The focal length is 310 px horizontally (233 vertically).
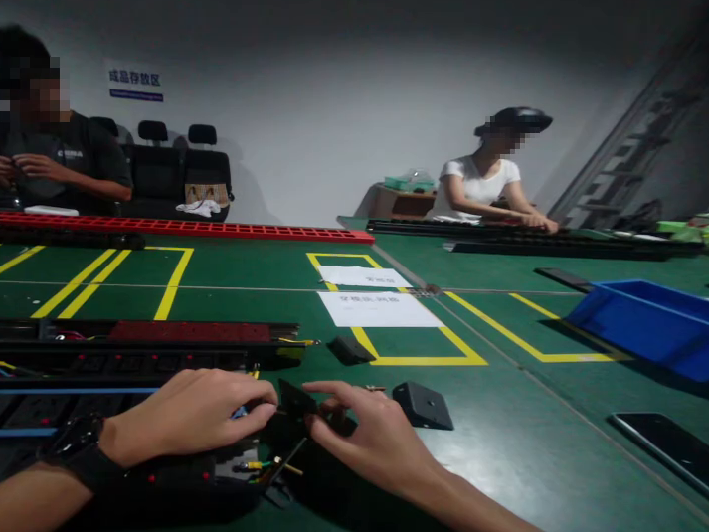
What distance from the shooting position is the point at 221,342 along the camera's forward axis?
1.205 feet

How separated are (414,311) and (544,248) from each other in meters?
0.869

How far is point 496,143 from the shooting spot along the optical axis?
1.593 m

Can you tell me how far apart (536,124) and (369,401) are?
1.687 meters

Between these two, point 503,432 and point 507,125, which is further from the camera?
point 507,125

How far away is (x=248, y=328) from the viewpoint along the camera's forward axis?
0.409m

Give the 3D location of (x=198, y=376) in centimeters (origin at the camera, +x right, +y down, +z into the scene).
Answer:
(-14.1, 13.7, 25.3)

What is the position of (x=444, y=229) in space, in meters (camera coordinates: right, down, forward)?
(0.318, -0.174, 1.332)

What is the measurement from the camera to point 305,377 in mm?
407

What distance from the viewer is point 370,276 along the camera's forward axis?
2.659 feet

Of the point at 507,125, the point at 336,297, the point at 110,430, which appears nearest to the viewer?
the point at 110,430

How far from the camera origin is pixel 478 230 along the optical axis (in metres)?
1.356

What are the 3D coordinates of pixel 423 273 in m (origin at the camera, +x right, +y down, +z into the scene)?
(0.178, 0.030, 0.941)

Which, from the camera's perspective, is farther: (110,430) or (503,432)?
(503,432)

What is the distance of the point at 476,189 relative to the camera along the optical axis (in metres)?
1.788

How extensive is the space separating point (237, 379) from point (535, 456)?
0.356 meters

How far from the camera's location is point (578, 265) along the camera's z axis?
4.249ft

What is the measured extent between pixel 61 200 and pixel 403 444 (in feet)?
4.687

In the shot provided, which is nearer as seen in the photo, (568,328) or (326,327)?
(326,327)

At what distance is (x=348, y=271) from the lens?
81.7 centimetres

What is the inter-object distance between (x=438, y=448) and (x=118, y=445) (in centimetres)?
33.5

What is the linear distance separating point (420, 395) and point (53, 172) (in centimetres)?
118.9

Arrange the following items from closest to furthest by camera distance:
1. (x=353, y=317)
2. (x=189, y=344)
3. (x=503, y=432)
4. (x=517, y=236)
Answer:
(x=189, y=344) < (x=503, y=432) < (x=353, y=317) < (x=517, y=236)
